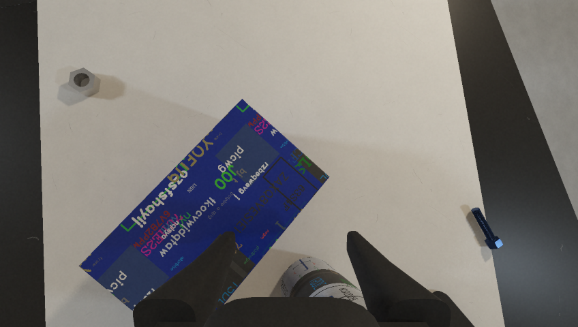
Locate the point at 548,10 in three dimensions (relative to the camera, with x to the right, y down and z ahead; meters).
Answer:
(1.103, -0.651, 1.189)

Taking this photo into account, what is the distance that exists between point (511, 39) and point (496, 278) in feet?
4.152

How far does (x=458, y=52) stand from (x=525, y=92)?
0.092 m

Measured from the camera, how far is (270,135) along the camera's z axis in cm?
18.4

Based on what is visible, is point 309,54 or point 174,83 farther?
point 309,54

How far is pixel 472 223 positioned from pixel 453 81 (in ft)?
0.505

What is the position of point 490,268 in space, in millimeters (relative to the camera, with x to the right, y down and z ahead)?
(207, 108, 288)

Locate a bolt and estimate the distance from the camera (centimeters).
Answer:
(487, 230), 28.2 centimeters

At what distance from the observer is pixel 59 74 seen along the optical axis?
0.245m

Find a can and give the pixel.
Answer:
[317, 281]

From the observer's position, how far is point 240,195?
17.6cm

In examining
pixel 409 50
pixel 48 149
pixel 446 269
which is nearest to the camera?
pixel 48 149

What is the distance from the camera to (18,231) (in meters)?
0.227

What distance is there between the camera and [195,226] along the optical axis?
170 millimetres

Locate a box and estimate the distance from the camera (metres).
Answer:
(207, 204), 0.173 metres

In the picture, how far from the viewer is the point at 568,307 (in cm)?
29.7

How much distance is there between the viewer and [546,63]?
1.156 meters

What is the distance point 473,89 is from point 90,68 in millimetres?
386

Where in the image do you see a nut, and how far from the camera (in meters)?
(82, 75), 0.242 meters

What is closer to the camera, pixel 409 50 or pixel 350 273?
pixel 350 273

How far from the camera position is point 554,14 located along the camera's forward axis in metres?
1.192
